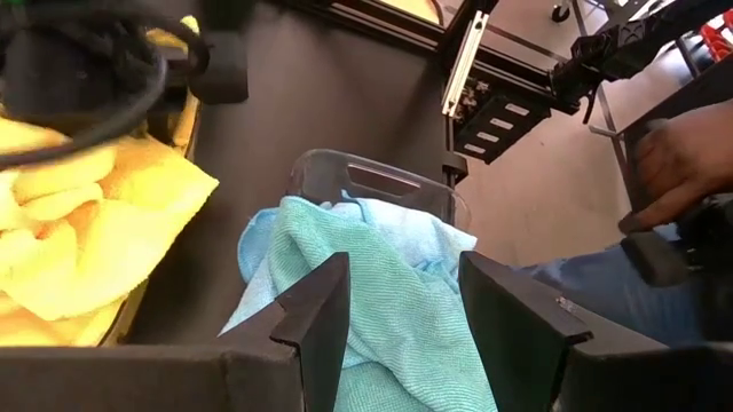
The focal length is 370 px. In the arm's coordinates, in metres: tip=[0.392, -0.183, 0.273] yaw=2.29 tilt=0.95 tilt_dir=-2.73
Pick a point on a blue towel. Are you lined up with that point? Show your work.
Blue towel: pixel (414, 370)
Spot straight below the gripper: (261, 377)
Offset right in the picture: about 0.067 m
Offset up in the picture: about -0.009 m
Picture right, in the arm's axes = (cos(yaw), sin(yaw)) = (cos(2.29), sin(2.29)) = (-0.659, 0.752)
Picture up, in the arm's axes = (-sin(yaw), cos(yaw)) = (-0.752, -0.659)
Move = offset right * picture right + offset up * picture up = 0.067 * (-0.659, 0.752) + (-0.009) * (-0.752, -0.659) = (-0.037, 0.056) m
Goal = tip + move = (0.392, -0.183) + (-0.037, 0.056) = (0.355, -0.127) m
Length of the move = sqrt((-0.037)^2 + 0.056^2) = 0.067 m
Lined up (within 0.02 m)? 0.067 >= 0.02, so no
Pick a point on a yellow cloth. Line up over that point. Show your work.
Yellow cloth: pixel (97, 207)
Spot straight below the gripper: (261, 377)
Offset right in the picture: about -0.123 m
Offset up in the picture: about 0.066 m
Picture right, in the arm's axes = (cos(yaw), sin(yaw)) = (cos(2.29), sin(2.29)) = (-0.659, 0.752)
Picture up, in the arm's axes = (-sin(yaw), cos(yaw)) = (-0.752, -0.659)
Move = offset right * picture right + offset up * picture up = -0.123 * (-0.659, 0.752) + 0.066 * (-0.752, -0.659) = (0.031, -0.136) m
Goal = tip + move = (0.392, -0.183) + (0.031, -0.136) = (0.423, -0.319) m
Length of the move = sqrt(0.031^2 + (-0.136)^2) = 0.139 m
Lined up before moving (within 0.02 m)? 0.139 >= 0.02, so no
